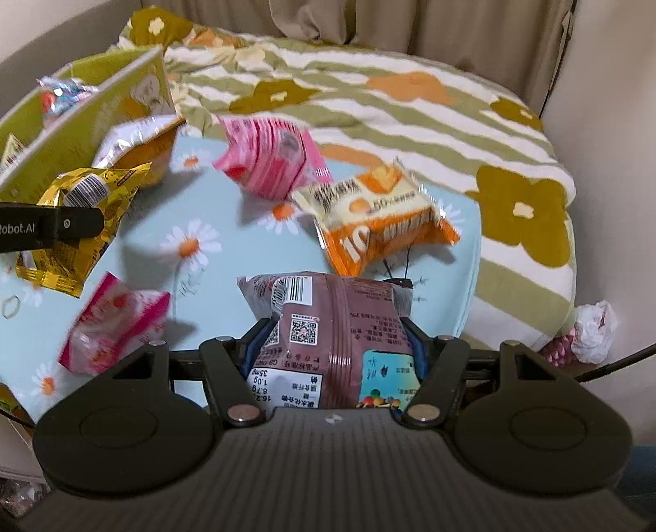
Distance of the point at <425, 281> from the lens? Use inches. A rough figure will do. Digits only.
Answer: 10
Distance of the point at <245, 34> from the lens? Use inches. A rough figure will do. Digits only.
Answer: 45
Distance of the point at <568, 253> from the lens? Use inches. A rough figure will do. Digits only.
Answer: 19
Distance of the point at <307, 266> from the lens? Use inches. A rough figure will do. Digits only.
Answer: 10
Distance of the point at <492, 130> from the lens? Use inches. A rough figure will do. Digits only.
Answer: 28
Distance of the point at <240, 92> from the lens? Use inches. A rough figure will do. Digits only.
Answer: 31
